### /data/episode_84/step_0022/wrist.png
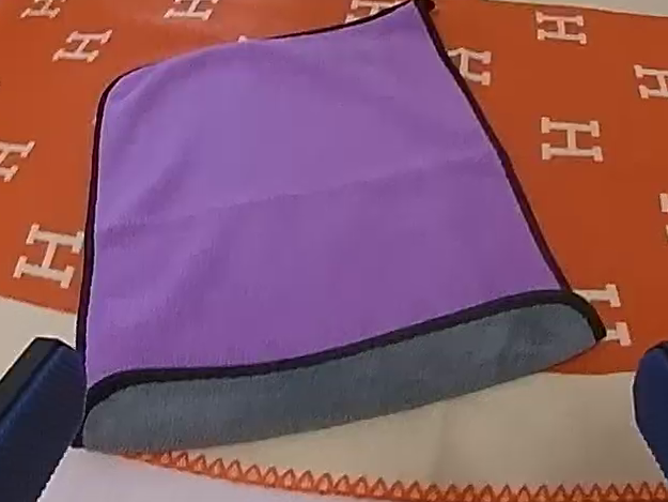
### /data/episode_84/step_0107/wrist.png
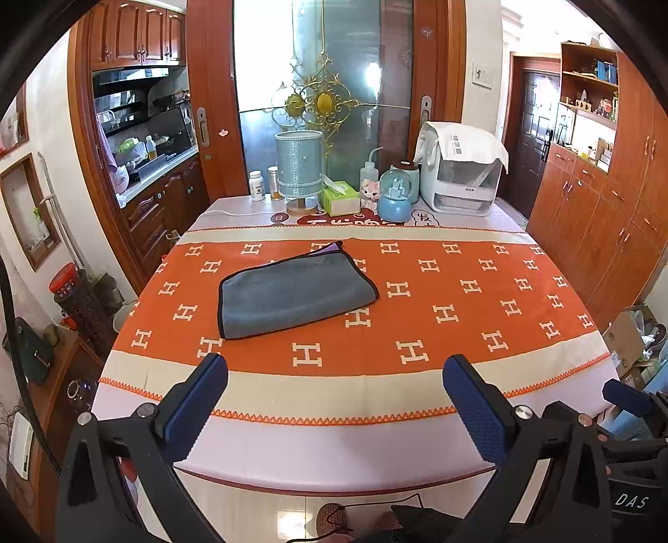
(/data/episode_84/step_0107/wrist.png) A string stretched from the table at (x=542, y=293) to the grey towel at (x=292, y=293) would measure 61.6 cm.
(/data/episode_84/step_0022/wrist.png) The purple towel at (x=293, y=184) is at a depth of 44.1 cm.
